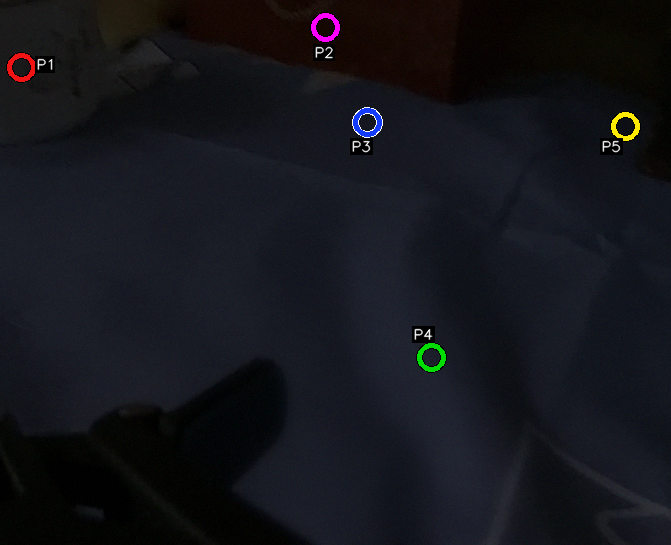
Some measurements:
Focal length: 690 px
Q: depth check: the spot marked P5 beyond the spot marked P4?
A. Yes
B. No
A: A
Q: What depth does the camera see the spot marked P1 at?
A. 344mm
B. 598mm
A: A
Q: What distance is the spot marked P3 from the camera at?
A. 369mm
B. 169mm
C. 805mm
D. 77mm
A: A
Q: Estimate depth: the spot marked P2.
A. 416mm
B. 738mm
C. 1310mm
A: A
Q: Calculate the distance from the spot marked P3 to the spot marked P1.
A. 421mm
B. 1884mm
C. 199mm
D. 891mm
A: C
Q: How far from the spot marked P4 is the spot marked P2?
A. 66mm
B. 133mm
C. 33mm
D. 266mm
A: D
